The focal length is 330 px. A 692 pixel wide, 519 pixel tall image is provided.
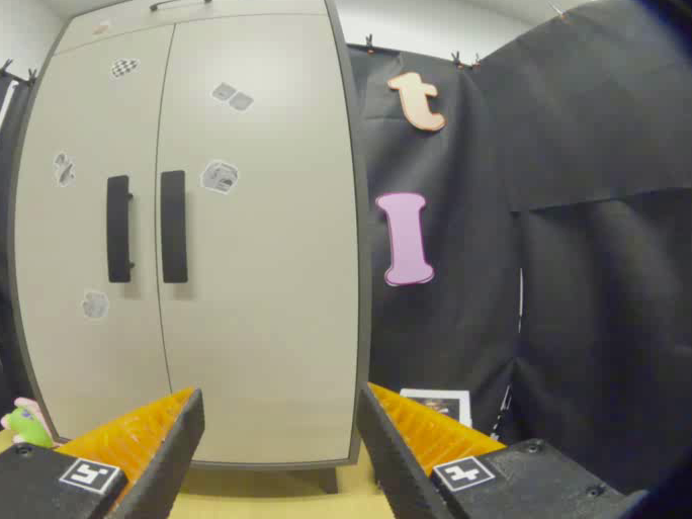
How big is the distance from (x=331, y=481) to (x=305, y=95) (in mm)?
843

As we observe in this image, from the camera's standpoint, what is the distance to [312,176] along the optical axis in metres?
0.393

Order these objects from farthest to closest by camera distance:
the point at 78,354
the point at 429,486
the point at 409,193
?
1. the point at 409,193
2. the point at 78,354
3. the point at 429,486

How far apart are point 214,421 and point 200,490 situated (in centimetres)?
32.7

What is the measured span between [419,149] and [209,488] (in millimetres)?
1193

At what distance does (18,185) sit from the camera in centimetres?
28.7

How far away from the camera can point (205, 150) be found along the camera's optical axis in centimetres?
36.3

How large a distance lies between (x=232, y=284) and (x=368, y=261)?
0.174 meters

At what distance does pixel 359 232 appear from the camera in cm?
40.8

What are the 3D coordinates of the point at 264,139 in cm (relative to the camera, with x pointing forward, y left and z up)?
(37.8, 9.7, 17.6)

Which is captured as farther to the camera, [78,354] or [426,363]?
[426,363]

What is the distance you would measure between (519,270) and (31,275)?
1317 mm

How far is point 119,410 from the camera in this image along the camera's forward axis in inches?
13.76

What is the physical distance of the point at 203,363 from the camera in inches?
14.77

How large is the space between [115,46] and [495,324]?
1.325 meters

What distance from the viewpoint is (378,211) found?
94.6 cm

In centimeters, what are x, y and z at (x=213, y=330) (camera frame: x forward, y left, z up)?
(37.5, 16.4, -10.3)

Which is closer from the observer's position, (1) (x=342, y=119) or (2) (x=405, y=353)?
(1) (x=342, y=119)

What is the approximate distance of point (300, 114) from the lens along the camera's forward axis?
38.7 centimetres

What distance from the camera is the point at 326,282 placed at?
0.404 m

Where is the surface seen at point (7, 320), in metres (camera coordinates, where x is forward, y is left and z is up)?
(0.592, 1.068, -0.224)

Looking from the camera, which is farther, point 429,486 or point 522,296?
point 522,296

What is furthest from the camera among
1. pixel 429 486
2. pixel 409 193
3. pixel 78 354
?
pixel 409 193
